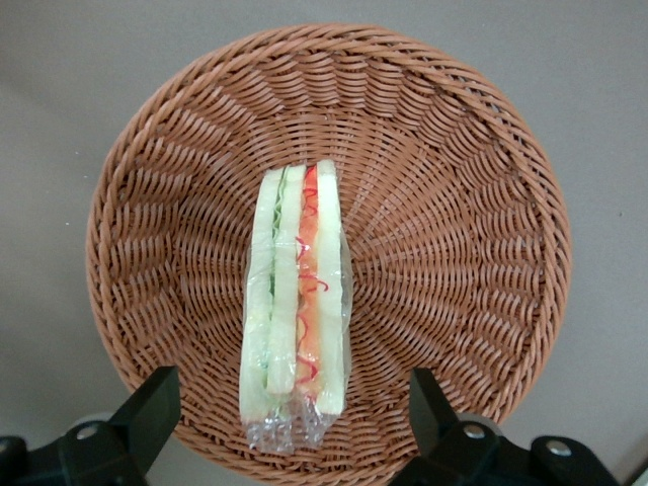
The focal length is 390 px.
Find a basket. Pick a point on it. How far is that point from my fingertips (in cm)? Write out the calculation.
Where the fingertips would meet: pixel (297, 374), depth ≈ 16.3 cm
Basket: pixel (456, 253), depth ≈ 27.2 cm
Forward = object depth - fingertip depth = 27.2 - 16.3 = 10.9 cm
Right of the fingertips ≈ 10.2 cm
Down from the fingertips ≈ -4.9 cm
Total distance = √(forward² + right² + down²) = √(10.9² + 10.2² + (-4.9)²) = 15.7 cm
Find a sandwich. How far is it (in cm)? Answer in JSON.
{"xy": [296, 304], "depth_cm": 19.3}
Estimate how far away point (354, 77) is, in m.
0.23
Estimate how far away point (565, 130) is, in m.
0.27
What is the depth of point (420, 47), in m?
0.21
